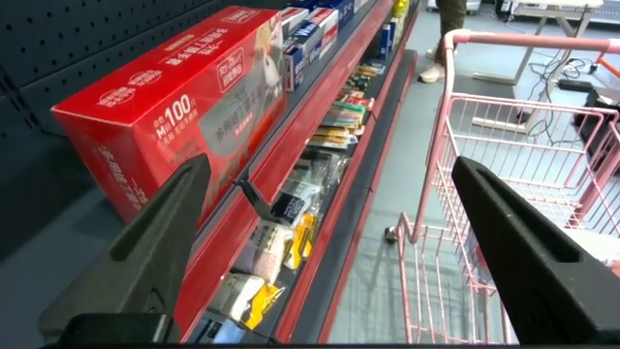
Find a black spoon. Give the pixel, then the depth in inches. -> No black spoon in this image.
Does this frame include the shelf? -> Yep.
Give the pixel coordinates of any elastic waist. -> Not in this picture.
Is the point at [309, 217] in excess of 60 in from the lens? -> Nope.
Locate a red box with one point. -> [174, 107]
